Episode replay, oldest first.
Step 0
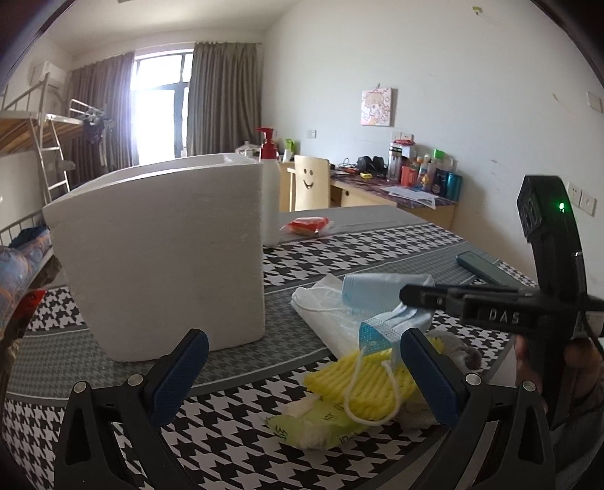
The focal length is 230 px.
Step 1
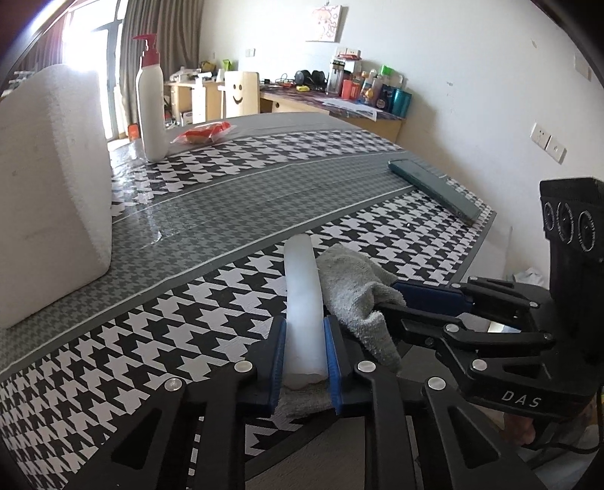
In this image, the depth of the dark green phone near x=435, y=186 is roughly 0.30 metres.
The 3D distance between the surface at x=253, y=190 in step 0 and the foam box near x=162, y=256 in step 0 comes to 0.08 metres.
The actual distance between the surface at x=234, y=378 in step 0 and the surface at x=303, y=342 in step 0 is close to 0.08 metres.
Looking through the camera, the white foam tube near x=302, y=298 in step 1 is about 0.13 metres away.
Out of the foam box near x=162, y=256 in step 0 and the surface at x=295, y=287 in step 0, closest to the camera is the foam box near x=162, y=256 in step 0.
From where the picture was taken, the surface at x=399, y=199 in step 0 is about 0.83 metres away.
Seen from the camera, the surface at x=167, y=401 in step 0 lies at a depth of 0.06 metres.
